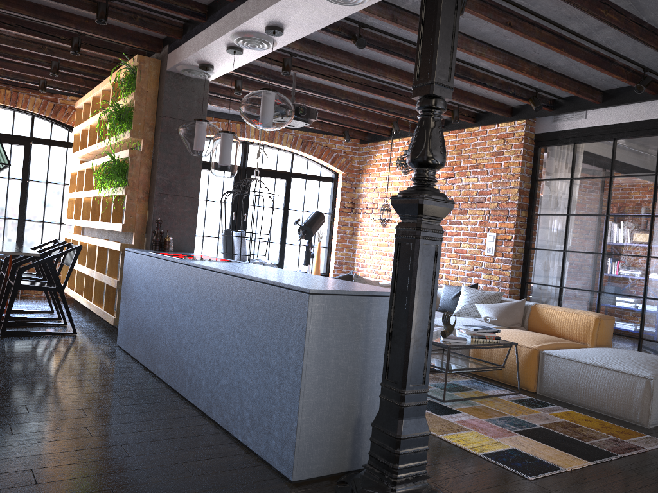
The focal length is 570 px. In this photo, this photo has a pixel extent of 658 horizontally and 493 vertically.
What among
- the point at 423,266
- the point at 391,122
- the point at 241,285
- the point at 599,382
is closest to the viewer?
the point at 423,266

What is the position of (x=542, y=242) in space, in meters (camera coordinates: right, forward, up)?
(2.29, 6.12, 0.08)

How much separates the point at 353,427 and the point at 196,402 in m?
1.17

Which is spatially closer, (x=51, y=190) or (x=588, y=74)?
(x=588, y=74)

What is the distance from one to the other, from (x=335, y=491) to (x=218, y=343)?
110cm

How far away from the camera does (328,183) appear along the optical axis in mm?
46157

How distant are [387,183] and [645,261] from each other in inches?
143

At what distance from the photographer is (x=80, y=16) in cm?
471

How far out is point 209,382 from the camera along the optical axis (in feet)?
10.5

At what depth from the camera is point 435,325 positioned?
5492mm

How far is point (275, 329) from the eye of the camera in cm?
264

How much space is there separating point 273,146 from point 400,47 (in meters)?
4.00

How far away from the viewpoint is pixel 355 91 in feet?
20.5

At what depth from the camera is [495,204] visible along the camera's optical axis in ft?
21.0

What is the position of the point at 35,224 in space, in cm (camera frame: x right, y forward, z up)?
(-2095, 4070, 185)

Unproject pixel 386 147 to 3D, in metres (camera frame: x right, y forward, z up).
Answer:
(0.82, 8.08, 1.46)

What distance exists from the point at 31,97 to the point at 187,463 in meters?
6.38

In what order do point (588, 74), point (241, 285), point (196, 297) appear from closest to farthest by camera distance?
point (241, 285)
point (196, 297)
point (588, 74)

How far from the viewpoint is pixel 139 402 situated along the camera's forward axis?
3.38 meters

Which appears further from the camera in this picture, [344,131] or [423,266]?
[344,131]

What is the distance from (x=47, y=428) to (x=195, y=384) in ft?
2.71

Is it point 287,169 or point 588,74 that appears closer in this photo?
point 588,74

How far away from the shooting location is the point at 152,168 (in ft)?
16.6
